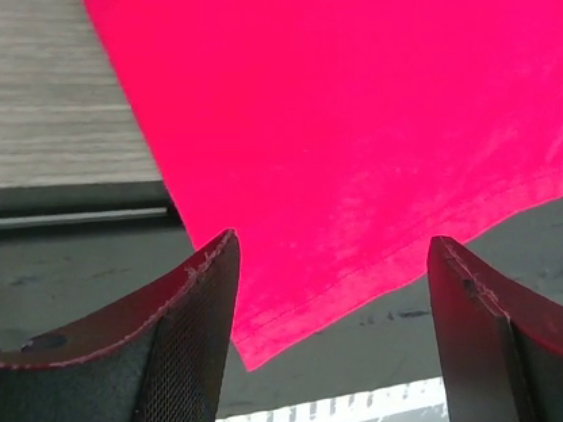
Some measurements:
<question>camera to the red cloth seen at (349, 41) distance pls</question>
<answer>0.21 m</answer>
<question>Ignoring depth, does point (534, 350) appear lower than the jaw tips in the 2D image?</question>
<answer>yes</answer>
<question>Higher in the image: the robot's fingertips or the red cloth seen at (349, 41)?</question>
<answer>the red cloth seen at (349, 41)</answer>
